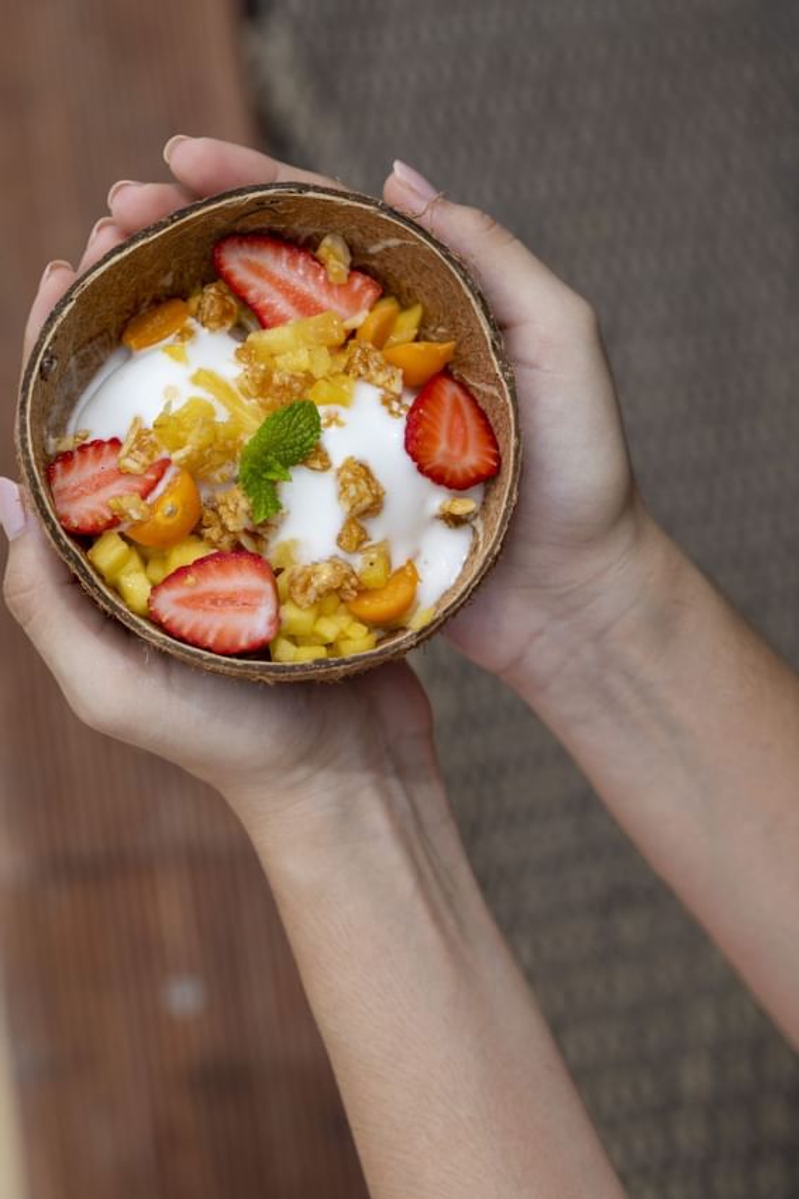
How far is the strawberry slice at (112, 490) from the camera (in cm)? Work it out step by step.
Edge pixels: (48, 470), (167, 470)
Real span ≈ 3.0 cm
Span in pixels = 167 - 48 = 119 px
Focal length ≈ 3100 px
Depth = focal length × real span / span in pixels = 3100 × 3.0 / 119 = 78.2 cm
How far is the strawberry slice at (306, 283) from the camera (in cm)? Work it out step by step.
Edge pixels: (215, 250), (367, 313)
Real span ≈ 4.3 cm
Span in pixels = √((367 - 215)² + (313 - 250)²) = 165 px
Depth = focal length × real span / span in pixels = 3100 × 4.3 / 165 = 80.8 cm
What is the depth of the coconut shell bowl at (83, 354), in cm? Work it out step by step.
Edge pixels: (15, 430), (518, 430)
Real span ≈ 12.8 cm
Span in pixels = 518 - 15 = 503 px
Depth = focal length × real span / span in pixels = 3100 × 12.8 / 503 = 78.9 cm
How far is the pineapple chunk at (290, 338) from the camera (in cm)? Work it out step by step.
Edge pixels: (243, 343), (347, 330)
Real span ≈ 2.7 cm
Span in pixels = √((347 - 243)² + (343 - 330)²) = 105 px
Depth = focal length × real span / span in pixels = 3100 × 2.7 / 105 = 79.7 cm
